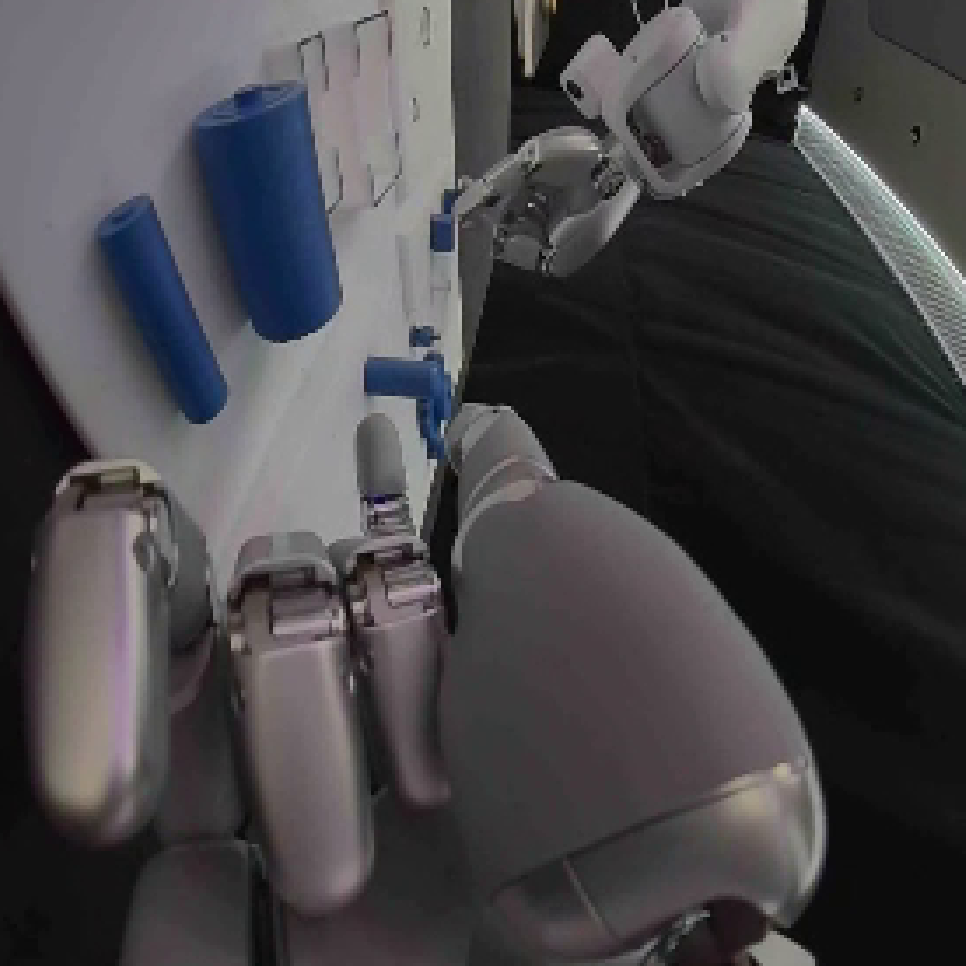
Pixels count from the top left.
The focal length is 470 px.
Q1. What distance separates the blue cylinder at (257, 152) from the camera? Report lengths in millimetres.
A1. Approximately 109 millimetres.

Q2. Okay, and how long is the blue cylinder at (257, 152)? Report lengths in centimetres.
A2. It's 7 centimetres long.

